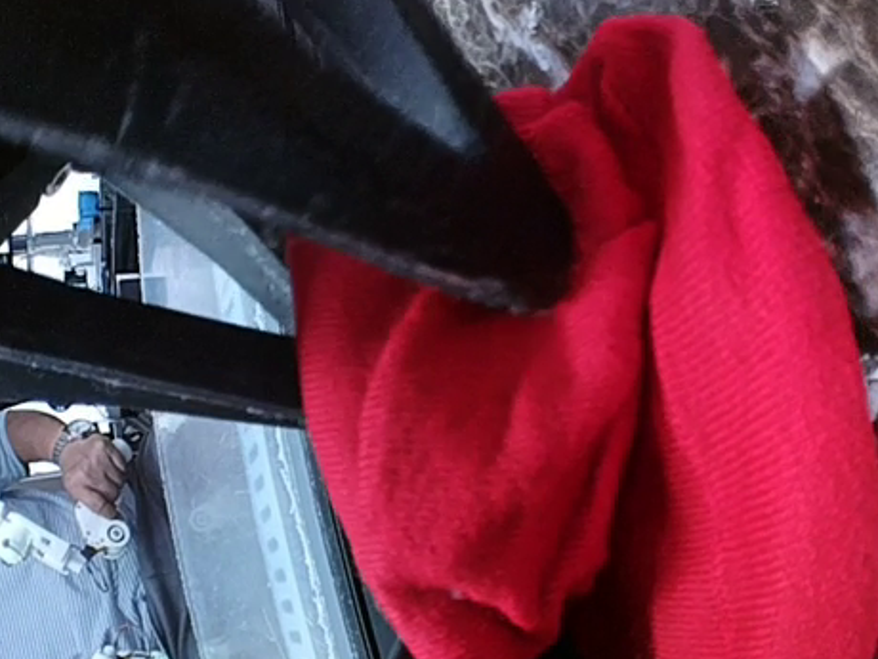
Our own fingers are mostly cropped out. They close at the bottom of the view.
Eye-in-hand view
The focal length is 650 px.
what sideways move puts the gripper in line with the red fabric sock at [642, 459], in cm? Number only. Positive means right.
Answer: 1.5
